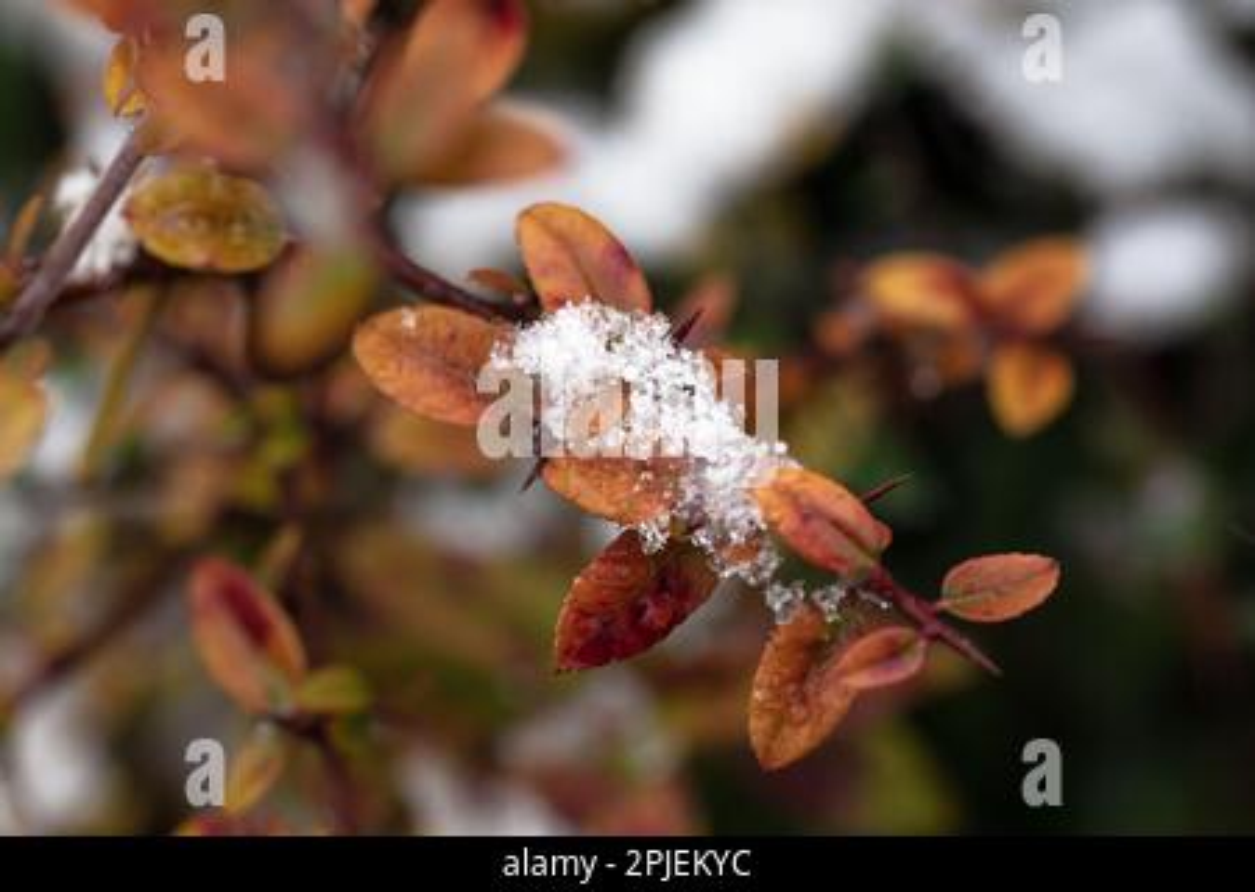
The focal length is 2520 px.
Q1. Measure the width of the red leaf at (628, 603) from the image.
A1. around 1.0 cm

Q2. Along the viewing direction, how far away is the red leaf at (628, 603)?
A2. around 24.4 cm

